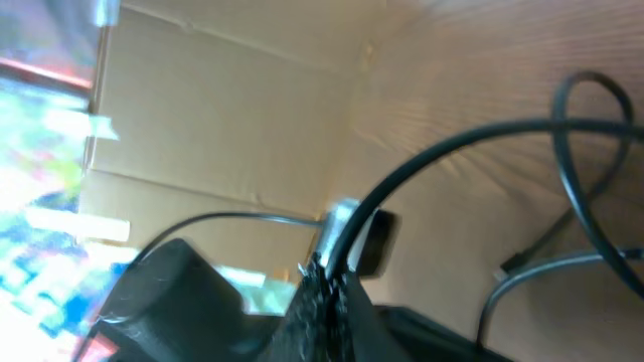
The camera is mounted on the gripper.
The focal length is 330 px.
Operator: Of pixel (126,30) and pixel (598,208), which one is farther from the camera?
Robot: pixel (126,30)
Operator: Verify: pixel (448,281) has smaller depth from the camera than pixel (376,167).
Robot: yes
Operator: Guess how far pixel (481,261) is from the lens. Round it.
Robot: 30cm
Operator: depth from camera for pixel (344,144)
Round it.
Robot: 84cm
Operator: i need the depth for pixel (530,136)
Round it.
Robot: 28cm
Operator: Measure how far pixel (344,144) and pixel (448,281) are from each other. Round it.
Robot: 55cm
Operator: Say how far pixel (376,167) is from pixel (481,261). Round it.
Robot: 31cm
